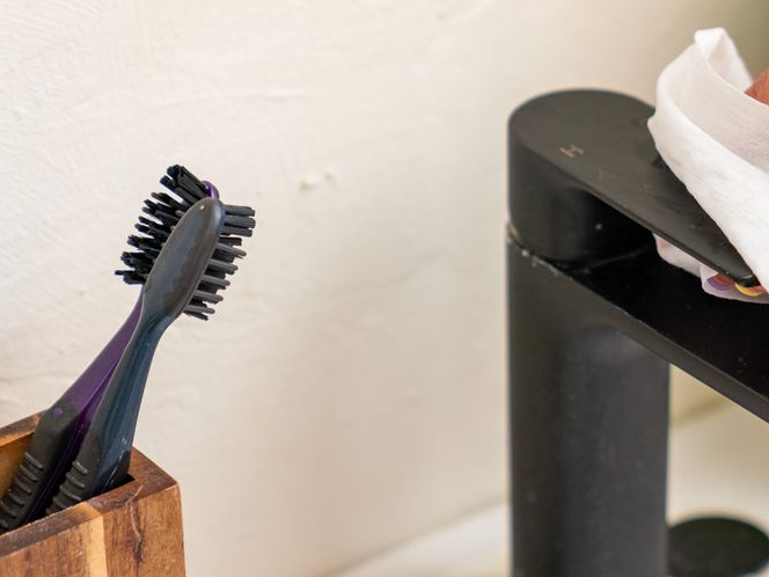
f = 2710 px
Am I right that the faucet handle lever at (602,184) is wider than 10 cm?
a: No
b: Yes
a

